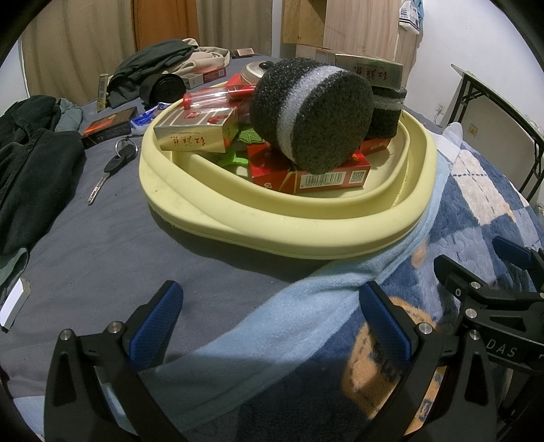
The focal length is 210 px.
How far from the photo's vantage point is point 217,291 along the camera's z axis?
101mm

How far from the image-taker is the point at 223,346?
0.08m

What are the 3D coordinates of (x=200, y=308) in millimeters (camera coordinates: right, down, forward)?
(-34, 43, 95)

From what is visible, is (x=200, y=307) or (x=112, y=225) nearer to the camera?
(x=200, y=307)

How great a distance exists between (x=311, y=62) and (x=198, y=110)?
0.09m

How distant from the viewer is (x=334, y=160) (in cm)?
10.7

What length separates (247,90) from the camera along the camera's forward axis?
5.05 inches

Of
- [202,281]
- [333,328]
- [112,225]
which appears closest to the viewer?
[333,328]

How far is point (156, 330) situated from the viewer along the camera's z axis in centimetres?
6.9

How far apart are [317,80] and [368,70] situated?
0.186 feet

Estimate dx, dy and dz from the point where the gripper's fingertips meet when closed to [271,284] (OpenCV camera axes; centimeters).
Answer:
(0.1, -0.4, -2.8)

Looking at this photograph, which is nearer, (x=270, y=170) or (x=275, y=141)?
(x=275, y=141)

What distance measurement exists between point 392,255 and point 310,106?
0.09m

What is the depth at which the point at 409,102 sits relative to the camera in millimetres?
1402

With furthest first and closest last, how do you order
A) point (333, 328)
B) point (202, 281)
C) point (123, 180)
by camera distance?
point (123, 180), point (202, 281), point (333, 328)

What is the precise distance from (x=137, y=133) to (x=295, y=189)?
220mm

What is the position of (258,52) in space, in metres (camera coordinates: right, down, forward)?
(-0.106, -1.710, 1.575)

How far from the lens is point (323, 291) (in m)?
0.09

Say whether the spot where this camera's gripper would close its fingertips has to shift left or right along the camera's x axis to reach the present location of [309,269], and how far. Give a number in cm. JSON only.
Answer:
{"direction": "right", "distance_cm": 2.2}

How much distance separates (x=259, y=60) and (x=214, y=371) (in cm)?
62.4

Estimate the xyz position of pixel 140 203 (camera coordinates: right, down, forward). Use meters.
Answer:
(-0.098, -0.015, 0.138)

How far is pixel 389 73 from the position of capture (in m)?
0.09

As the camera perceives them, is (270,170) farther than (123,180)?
No

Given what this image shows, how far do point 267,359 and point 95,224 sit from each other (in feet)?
0.52

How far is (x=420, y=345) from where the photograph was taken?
4.9 centimetres

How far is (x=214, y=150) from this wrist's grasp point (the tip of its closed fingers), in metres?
0.09

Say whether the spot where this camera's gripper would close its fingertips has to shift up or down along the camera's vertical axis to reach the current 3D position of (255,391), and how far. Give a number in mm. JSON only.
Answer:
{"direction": "down", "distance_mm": 35}
